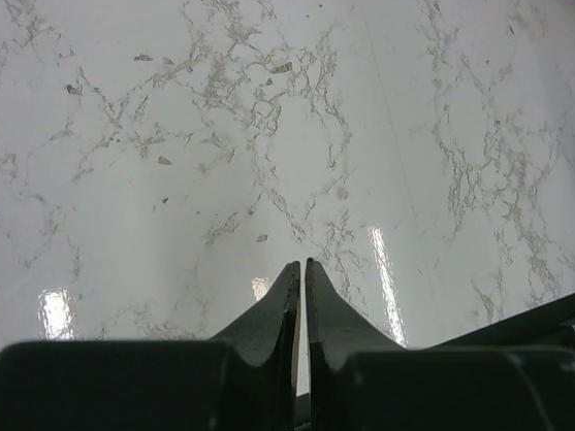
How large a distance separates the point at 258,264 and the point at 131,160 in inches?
5.28

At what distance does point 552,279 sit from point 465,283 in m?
0.142

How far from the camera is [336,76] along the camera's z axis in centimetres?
41.4

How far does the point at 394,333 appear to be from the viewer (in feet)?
1.265

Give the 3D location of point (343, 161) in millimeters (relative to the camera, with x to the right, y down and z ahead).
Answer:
(55, -54, 399)

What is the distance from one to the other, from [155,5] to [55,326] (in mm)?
277

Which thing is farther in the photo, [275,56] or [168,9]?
[275,56]

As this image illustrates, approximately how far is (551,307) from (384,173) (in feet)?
0.904

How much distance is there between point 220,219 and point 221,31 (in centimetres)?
17.7

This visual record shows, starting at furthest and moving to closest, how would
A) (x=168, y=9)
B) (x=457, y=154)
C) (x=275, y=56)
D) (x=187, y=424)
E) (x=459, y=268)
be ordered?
1. (x=457, y=154)
2. (x=459, y=268)
3. (x=275, y=56)
4. (x=168, y=9)
5. (x=187, y=424)

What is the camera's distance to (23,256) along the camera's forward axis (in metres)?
0.292

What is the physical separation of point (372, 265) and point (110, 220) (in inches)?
9.25

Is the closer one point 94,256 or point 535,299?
point 94,256

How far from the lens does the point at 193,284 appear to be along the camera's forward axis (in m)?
0.329

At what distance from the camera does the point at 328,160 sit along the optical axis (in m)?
0.394

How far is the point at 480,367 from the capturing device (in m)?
0.031

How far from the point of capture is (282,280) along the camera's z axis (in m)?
0.118

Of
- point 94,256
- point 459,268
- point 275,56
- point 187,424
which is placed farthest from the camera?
point 459,268

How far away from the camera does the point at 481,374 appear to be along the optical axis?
0.031 m

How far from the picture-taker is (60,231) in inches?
11.93

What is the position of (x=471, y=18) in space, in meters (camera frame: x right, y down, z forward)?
(0.236, -0.254, 0.507)

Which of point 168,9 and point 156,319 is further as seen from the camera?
point 168,9

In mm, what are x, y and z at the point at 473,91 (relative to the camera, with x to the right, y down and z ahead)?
(227, -152, 484)
